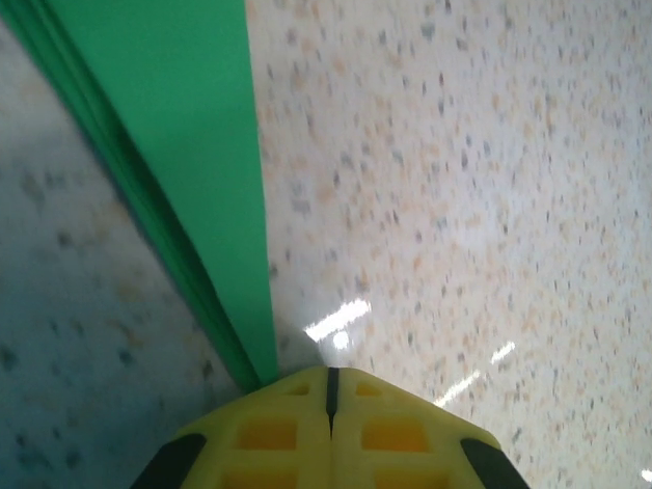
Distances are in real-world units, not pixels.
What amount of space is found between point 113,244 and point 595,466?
0.204 meters

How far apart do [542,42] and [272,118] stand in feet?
0.311

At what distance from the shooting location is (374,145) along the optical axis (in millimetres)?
95

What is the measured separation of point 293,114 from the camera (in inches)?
3.31

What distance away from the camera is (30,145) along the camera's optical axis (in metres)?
0.062

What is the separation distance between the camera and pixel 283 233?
86mm

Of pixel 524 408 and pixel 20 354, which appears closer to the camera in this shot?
pixel 20 354

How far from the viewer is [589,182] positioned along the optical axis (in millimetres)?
144

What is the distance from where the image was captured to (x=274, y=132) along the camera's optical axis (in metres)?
0.082

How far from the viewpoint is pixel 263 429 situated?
7.0 cm

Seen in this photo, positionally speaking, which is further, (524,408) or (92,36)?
(524,408)

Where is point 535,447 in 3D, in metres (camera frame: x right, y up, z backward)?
(0.076, -0.074, -0.145)

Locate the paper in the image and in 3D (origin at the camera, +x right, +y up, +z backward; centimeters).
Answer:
(171, 120), at (-2.7, 2.1, -7.0)

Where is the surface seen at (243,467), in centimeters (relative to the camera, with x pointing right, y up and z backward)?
(-1.2, -3.1, -5.6)

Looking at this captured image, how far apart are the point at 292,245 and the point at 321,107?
30 millimetres

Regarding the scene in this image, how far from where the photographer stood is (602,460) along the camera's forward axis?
17.2 centimetres

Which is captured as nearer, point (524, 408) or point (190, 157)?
point (190, 157)

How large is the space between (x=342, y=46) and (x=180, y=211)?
0.165 feet
